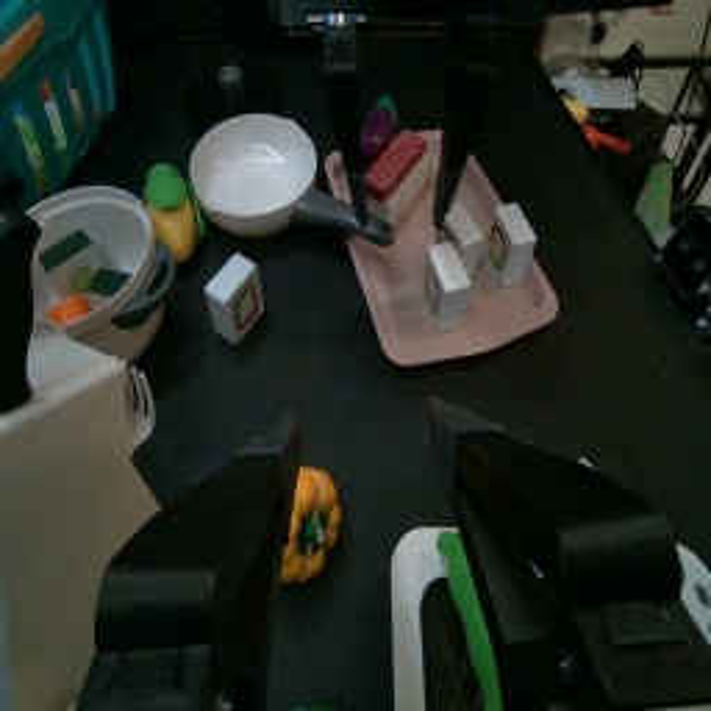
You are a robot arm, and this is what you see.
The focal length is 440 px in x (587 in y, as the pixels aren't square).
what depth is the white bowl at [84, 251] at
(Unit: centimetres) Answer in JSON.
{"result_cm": 34.3}

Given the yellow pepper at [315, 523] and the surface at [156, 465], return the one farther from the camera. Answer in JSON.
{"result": "surface at [156, 465]"}

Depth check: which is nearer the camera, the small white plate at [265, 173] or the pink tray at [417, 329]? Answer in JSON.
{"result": "pink tray"}

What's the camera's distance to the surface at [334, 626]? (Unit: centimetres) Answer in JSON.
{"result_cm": 25.0}

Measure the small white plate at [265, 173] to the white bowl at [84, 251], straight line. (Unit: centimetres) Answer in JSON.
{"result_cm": 17.1}

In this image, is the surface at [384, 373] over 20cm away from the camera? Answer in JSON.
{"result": true}

